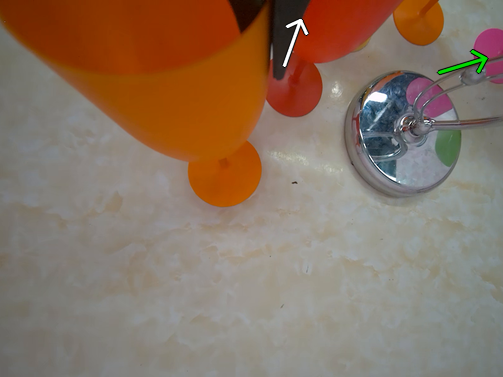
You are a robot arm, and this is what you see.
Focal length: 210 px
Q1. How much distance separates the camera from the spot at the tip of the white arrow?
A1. 6.2 centimeters.

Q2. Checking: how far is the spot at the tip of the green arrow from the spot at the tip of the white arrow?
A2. 39.2 centimeters.

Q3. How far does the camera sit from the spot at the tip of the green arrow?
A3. 26.3 centimeters.

